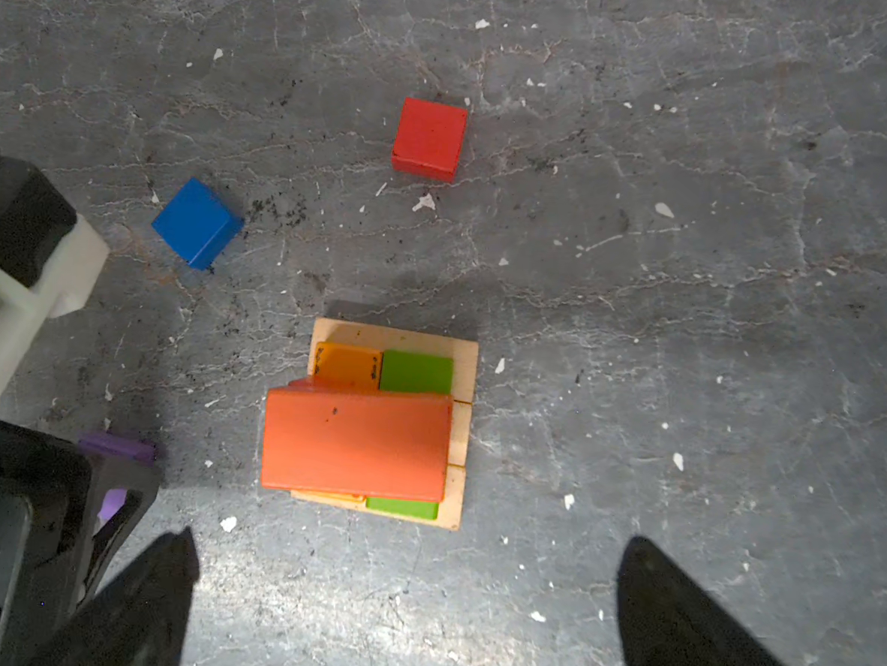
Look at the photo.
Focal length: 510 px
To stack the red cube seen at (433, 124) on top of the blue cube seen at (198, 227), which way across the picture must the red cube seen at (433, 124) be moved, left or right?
left
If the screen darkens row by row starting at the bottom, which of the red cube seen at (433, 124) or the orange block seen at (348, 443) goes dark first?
the orange block
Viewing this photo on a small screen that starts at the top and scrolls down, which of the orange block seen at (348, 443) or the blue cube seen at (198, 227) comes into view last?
the orange block
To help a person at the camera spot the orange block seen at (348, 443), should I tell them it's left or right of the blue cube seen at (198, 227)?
right
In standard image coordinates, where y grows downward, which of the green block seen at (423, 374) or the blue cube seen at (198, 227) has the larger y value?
the green block
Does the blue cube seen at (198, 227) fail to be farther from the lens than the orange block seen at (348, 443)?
no
